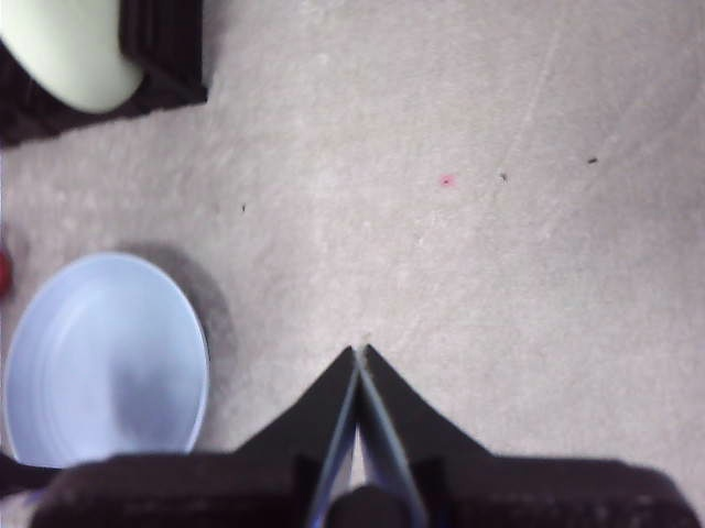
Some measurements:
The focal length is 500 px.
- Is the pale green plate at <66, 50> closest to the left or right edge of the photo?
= left
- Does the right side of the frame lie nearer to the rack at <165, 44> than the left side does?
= no
